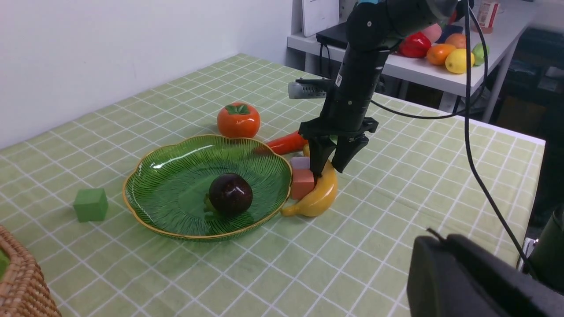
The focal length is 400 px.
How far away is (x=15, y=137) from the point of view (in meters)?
0.67

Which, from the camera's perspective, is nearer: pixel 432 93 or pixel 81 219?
pixel 81 219

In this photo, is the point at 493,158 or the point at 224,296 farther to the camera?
the point at 493,158

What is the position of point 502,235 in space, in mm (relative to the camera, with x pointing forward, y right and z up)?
(539, 293, -97)

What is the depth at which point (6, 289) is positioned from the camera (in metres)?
0.33

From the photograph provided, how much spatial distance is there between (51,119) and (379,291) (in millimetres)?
621

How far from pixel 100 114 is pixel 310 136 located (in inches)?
17.25

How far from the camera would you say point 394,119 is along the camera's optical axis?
31.08 inches

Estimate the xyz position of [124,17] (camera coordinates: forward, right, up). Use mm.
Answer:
(736, -295, 268)

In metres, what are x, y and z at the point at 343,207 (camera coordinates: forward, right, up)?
(0.575, 0.085, -0.064)

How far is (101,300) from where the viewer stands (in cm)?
44.0

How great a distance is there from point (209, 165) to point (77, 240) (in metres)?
0.21

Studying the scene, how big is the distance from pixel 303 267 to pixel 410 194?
0.22 meters

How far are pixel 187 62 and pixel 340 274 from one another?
2.037ft

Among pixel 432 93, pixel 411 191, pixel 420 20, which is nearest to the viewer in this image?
pixel 420 20

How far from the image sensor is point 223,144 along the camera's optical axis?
651 millimetres

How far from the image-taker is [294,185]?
56.8cm

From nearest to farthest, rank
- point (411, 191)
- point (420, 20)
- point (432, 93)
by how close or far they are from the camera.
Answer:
1. point (420, 20)
2. point (411, 191)
3. point (432, 93)

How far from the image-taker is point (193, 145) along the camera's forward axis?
637 millimetres

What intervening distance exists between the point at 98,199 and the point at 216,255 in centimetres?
17.7

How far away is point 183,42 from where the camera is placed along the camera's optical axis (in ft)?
2.83

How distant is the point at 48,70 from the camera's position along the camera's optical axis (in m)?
0.67

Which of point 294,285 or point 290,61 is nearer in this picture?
point 294,285
